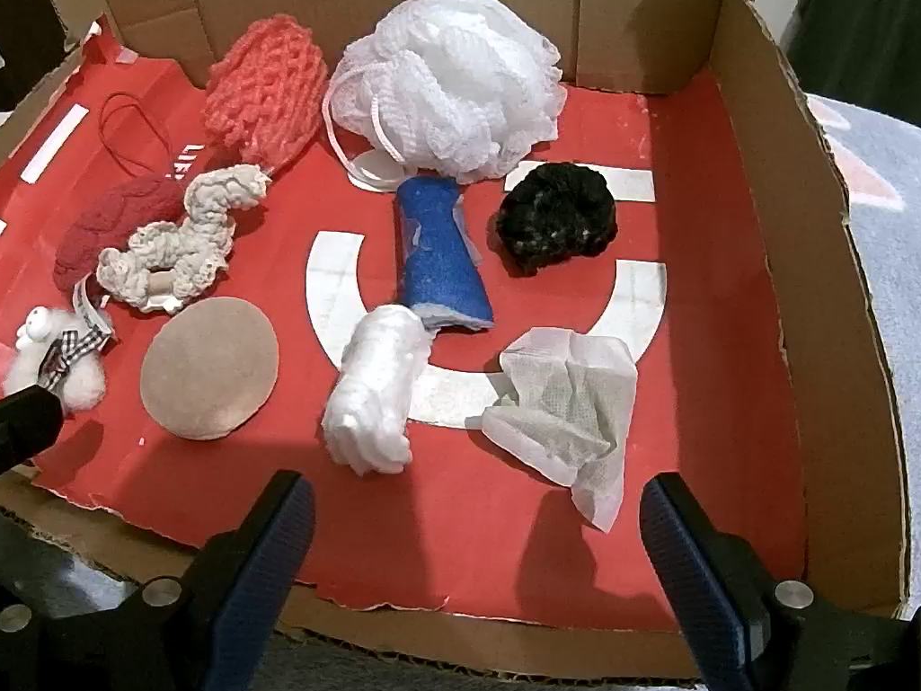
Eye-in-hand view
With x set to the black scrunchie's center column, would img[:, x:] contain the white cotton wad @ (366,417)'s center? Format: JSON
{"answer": "no"}
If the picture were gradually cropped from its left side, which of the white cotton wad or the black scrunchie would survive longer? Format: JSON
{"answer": "the black scrunchie"}
